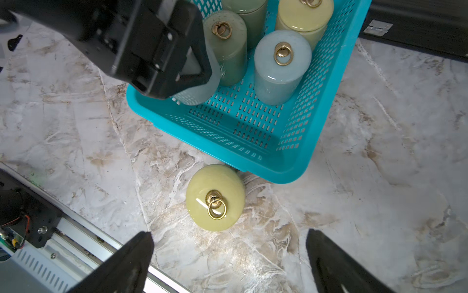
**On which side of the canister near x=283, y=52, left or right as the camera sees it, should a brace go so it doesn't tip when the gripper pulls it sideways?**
left

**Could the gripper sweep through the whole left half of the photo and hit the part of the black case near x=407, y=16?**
no

